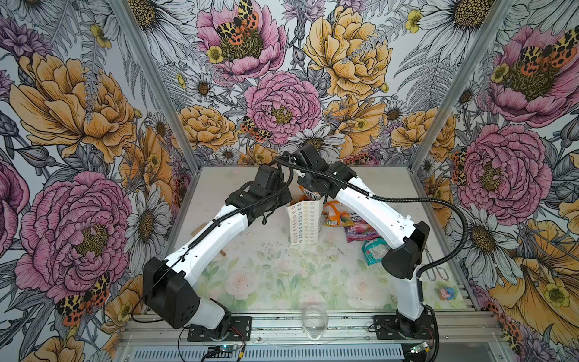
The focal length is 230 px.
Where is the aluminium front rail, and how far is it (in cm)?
(357, 337), 74.5 cm
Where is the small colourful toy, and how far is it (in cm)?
(447, 294), 77.4 cm
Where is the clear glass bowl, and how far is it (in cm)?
(315, 318), 78.9 cm
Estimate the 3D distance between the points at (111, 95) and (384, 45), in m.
0.926
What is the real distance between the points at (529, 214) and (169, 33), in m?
1.284
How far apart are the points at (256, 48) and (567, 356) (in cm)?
127.2
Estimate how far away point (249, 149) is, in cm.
118.7
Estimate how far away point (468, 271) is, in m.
0.898
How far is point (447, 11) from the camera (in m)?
0.757
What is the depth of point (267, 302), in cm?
81.3
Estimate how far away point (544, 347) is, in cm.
62.7
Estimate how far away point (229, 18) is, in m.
0.767
